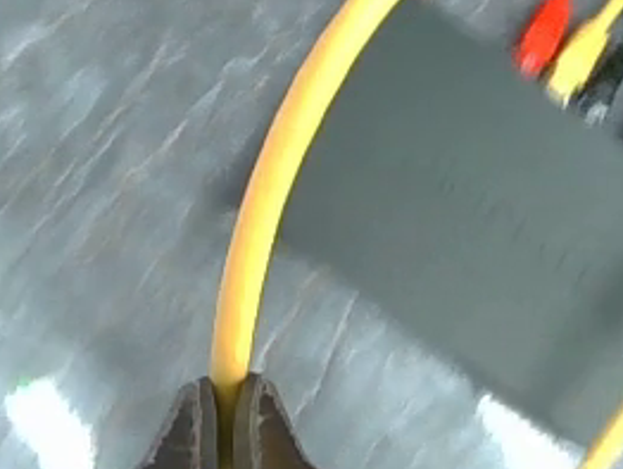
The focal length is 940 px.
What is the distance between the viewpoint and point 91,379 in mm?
332

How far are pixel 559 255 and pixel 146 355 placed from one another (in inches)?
6.05

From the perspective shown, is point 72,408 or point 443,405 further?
point 443,405

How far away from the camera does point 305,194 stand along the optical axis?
0.325 metres

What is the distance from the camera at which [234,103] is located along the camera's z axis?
1.138 feet

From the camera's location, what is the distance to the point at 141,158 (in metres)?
0.339

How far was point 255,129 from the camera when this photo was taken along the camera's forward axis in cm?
34.8

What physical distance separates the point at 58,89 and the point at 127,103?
0.99 inches

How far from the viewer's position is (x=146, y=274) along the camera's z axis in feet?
1.107

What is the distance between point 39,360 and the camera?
328 mm

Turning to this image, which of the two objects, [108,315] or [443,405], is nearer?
[108,315]

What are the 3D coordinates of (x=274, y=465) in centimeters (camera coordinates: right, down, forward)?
(-0.4, 2.7, 10.7)

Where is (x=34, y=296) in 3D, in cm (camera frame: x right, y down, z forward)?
(-10.0, 2.2, 32.9)

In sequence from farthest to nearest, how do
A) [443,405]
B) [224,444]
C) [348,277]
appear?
[443,405] > [348,277] > [224,444]

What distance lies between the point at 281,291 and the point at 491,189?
84 mm

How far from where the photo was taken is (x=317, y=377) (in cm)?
34.8

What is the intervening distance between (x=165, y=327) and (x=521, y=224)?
134 millimetres
